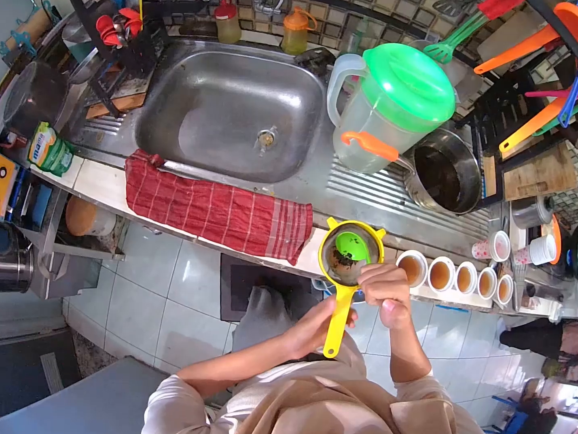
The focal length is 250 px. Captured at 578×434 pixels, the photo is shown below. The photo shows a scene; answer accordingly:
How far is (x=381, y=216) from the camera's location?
1.696 feet

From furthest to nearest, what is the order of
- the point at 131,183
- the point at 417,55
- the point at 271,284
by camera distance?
the point at 271,284 > the point at 131,183 > the point at 417,55

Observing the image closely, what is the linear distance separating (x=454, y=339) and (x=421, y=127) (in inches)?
67.53

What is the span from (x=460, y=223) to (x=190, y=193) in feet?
2.15

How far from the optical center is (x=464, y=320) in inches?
51.50

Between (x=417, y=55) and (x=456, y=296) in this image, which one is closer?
(x=417, y=55)

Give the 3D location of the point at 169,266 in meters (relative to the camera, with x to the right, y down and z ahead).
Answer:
(-0.697, 0.287, 1.311)

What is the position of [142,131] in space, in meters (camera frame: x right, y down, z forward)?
(-0.390, -0.224, 0.547)

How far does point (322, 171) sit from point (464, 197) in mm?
347

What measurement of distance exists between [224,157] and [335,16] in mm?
488

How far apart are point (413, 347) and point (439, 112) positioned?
1.176ft

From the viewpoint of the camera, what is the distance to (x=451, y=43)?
225 millimetres

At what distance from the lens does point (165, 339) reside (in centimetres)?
118.3

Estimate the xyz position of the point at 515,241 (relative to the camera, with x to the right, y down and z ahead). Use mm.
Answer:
(693, 78, 525)

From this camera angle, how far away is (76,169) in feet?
1.54

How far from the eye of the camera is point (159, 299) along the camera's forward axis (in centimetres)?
124.4

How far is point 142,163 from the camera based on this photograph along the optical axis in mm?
470

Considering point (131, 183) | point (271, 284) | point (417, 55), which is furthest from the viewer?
point (271, 284)

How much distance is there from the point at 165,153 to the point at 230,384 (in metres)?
0.58

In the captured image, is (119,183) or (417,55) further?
(119,183)

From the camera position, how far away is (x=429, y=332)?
4.326 ft

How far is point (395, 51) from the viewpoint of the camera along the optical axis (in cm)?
28.6
